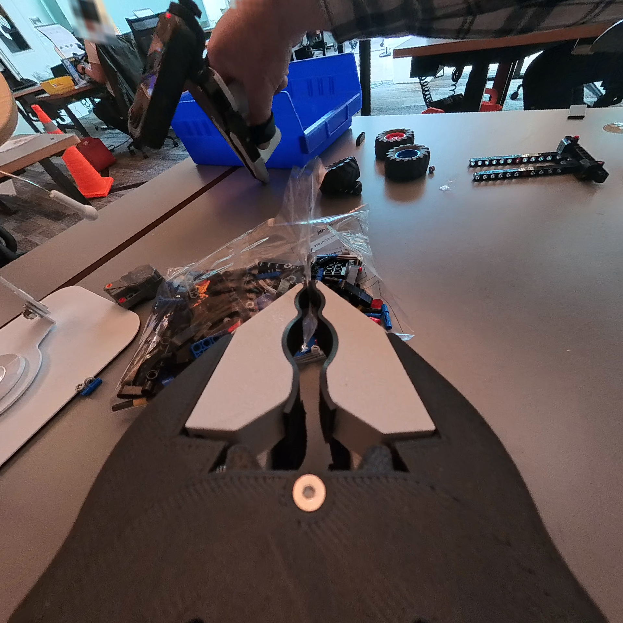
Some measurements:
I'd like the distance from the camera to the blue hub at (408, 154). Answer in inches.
Approx. 13.7 inches
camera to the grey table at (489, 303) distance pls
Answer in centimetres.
Approx. 20.3 centimetres
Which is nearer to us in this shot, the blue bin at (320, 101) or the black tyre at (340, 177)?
The black tyre
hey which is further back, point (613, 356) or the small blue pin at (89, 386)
The small blue pin at (89, 386)
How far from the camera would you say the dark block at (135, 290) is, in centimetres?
Approx. 26.4 centimetres
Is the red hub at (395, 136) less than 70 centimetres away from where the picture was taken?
Yep
